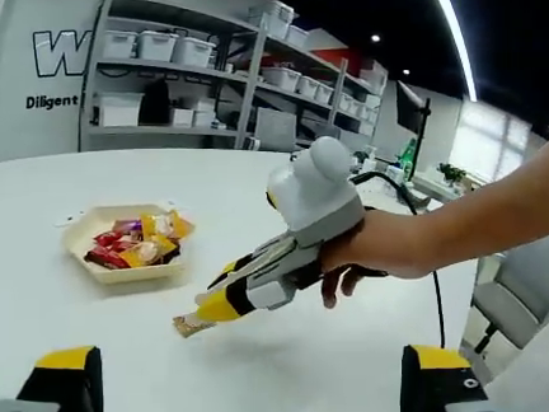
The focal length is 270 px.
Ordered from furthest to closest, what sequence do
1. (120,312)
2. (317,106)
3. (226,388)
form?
(317,106) > (120,312) > (226,388)

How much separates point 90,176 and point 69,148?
1992mm

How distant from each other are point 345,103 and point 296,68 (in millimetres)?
931

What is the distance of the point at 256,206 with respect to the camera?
0.67 metres

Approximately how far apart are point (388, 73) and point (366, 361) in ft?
19.89

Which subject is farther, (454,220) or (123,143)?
(123,143)

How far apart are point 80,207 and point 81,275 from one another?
235 millimetres

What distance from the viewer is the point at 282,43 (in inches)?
101.01

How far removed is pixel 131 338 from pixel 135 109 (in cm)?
219.0

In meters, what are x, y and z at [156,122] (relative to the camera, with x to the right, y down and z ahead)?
(-1.129, -0.841, 2.371)

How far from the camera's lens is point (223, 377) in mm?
220

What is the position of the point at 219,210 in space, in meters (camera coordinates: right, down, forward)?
(-0.124, 0.009, 0.595)

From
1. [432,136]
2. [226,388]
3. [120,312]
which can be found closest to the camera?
[226,388]

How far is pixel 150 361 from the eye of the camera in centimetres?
21.1

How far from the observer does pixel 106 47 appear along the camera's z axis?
59.31 inches

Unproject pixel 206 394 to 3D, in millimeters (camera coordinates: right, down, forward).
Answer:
(-60, 172, 196)

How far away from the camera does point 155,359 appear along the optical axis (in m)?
0.22

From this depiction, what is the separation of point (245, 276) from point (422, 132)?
2.29 metres

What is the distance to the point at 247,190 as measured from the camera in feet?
2.55

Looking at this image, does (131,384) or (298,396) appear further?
(298,396)

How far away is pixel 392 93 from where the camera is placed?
4947 millimetres

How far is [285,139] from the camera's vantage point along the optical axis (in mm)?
2919
